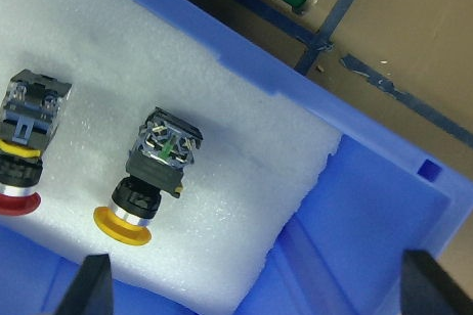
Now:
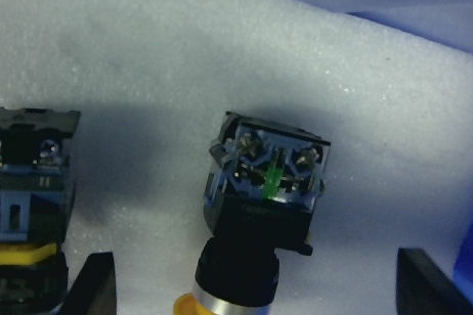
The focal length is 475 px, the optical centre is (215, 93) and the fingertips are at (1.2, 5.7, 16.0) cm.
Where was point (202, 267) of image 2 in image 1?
[116, 190]
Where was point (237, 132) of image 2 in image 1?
[153, 118]
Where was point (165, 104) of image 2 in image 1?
[121, 93]
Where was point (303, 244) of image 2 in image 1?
[175, 191]
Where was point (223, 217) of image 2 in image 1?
[133, 164]
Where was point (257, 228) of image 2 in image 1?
[151, 174]
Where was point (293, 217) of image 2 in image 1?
[172, 174]
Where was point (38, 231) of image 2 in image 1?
[33, 141]
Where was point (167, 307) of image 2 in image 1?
[92, 210]
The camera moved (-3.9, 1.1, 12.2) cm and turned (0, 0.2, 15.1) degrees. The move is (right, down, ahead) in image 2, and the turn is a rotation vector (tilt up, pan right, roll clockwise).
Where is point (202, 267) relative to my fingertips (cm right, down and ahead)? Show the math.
Same point in image 1: (116, 190)
Lens distortion: small
With the camera's turn undone = (116, 190) rotated by (0, -0.2, -15.1) degrees = (143, 213)
Parallax in x = 143 − 202 = -59 px
Pixels from centre = 143 − 215 = -72 px
Depth = (focal length × move right − pixels from centre × move ahead) / parallax = (475 × (-3.9) − (-72) × 12.2) / (-59) = (-1852.5 − (-878.4)) / (-59) = -974.1 / (-59) = 16.5 cm
Right of the camera = (x − centre x) × depth / focal length = (202 − 215) × 16.5 / 475 = -0.5 cm
Down from the camera = (y − centre y) × depth / focal length = (267 − 93) × 16.5 / 475 = 6.0 cm
Offset = (right, down, depth) − fingertips = (-0.5, 6.0, 16.5) − (1.2, 5.7, 16.0) = (-1.7, 0.3, 0.5) cm
Between the fingers? yes
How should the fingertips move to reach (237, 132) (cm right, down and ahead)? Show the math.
Same point in image 1: (153, 118)
Lens distortion: small
With the camera's turn undone = (153, 118) rotated by (0, -0.2, -15.1) degrees = (160, 134)
Parallax in x = 160 − 237 = -77 px
Pixels from centre = 160 − 215 = -55 px
Depth = (focal length × move right − pixels from centre × move ahead) / parallax = (475 × (-3.9) − (-55) × 12.2) / (-77) = (-1852.5 − (-671)) / (-77) = -1181.5 / (-77) = 15.3 cm
Right of the camera = (x − centre x) × depth / focal length = (237 − 215) × 15.3 / 475 = 0.7 cm
Down from the camera = (y − centre y) × depth / focal length = (132 − 93) × 15.3 / 475 = 1.3 cm
Offset = (right, down, depth) − fingertips = (0.7, 1.3, 15.3) − (1.2, 5.7, 16.0) = (-0.5, -4.4, -0.7) cm
Between the fingers? no
